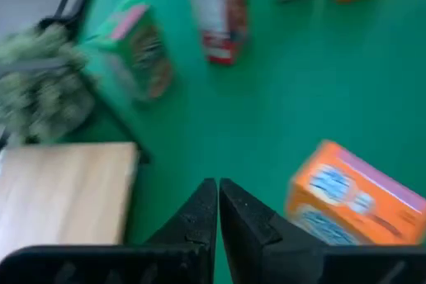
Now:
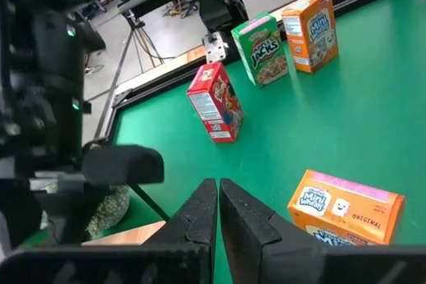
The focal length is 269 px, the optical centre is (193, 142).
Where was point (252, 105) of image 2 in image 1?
[263, 23]
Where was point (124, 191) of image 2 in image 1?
[89, 97]
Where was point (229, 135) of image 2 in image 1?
[228, 56]
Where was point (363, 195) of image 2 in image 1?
[393, 195]
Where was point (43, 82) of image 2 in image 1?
moved
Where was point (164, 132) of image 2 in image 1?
hidden
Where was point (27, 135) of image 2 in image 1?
moved
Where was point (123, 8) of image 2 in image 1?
out of view
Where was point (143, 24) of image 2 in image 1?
out of view
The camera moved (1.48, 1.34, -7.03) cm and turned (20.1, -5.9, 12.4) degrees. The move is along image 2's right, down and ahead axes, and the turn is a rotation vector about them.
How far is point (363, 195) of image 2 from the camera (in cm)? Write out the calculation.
In image 1: (393, 195)
Lens distortion: small
With the camera's turn undone = (393, 195) rotated by (-20.1, 5.9, -12.4) degrees = (488, 254)
Shift in x = 488 - 363 = 125 px
Pixels from centre = 488 - 193 = 295 px
Depth = (focal length * move right - pixels from centre * move ahead) / shift = (269 * 1.48 - 295 * (-7.03)) / 125 = (398.12 - (-2073.85)) / 125 = 2471.97 / 125 = 19.8 cm
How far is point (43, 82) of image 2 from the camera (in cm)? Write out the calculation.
In image 1: it moved, so can't triangulate
Depth by eye ≈ 19.4 cm
